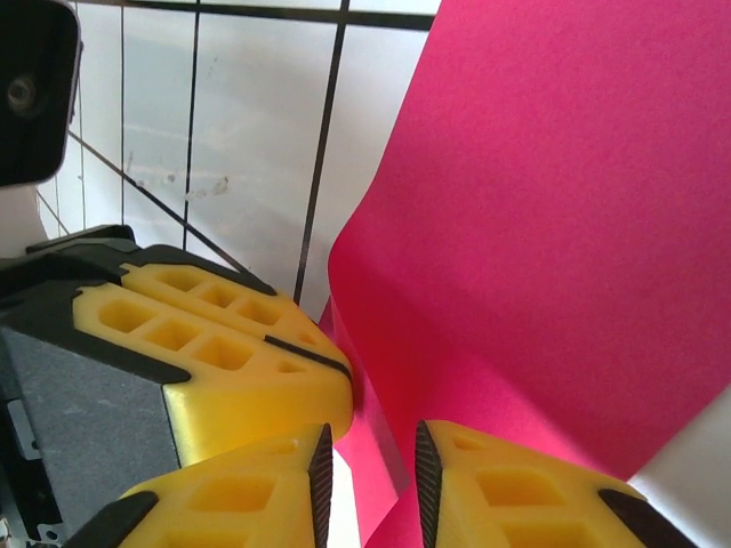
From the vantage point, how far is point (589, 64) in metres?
0.087

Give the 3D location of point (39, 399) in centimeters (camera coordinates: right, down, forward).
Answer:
(-6.3, 2.3, 8.7)

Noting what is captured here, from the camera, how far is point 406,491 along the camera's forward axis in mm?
133

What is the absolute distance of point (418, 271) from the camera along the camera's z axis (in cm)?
12.5

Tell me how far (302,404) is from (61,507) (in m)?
0.056

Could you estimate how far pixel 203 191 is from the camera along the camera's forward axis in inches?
8.40

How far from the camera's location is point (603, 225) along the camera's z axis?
8.9 centimetres

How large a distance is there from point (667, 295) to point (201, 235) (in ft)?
0.644

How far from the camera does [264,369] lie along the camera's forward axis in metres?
0.095

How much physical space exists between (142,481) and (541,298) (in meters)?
0.092

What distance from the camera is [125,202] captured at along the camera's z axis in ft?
0.985

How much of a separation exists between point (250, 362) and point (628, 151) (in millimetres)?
86

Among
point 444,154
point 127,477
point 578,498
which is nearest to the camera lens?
point 578,498

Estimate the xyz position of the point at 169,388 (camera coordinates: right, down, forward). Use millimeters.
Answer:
(-35, 20, 81)

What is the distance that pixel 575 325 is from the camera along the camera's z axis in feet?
0.314

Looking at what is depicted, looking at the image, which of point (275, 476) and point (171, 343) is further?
point (171, 343)

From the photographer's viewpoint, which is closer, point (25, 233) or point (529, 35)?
point (529, 35)

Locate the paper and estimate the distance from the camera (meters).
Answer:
(549, 230), 0.097 meters
